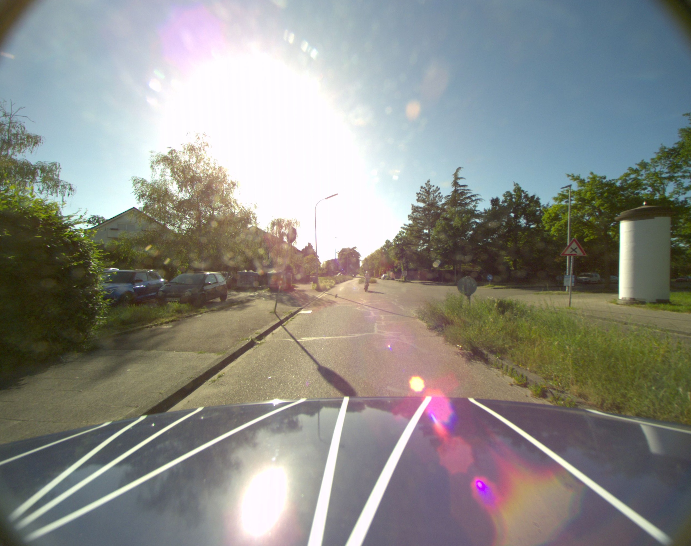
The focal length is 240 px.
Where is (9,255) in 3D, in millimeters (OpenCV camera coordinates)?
(-5008, -301, 3600)

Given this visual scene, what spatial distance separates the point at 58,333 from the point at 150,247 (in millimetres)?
19123

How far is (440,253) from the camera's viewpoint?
34.6 meters

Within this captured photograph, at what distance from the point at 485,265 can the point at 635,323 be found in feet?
103

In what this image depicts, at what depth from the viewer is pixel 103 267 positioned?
5130 mm

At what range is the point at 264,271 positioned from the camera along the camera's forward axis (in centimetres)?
2613

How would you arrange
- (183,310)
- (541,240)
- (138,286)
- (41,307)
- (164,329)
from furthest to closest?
1. (541,240)
2. (138,286)
3. (183,310)
4. (164,329)
5. (41,307)

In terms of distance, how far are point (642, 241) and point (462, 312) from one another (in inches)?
418

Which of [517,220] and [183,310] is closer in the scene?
[183,310]

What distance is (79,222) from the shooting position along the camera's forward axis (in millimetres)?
4654

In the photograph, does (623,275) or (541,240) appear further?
(541,240)

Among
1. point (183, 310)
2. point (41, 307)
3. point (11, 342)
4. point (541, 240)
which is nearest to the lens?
point (11, 342)

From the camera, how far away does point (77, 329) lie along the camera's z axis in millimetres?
4455

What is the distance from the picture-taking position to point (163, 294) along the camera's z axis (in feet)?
29.8

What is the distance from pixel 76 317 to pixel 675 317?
16.9m

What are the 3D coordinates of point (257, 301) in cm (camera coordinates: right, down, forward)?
(-495, 141, 1346)

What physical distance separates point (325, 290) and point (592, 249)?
4761 centimetres

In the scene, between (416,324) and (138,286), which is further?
(138,286)

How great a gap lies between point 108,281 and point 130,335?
1.80 meters

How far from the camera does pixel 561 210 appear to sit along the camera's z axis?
22.6 meters

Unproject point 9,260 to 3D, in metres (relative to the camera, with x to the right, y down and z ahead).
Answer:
(-5.03, -0.23, 3.62)

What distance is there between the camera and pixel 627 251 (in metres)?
10.4

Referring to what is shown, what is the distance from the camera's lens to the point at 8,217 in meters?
3.79
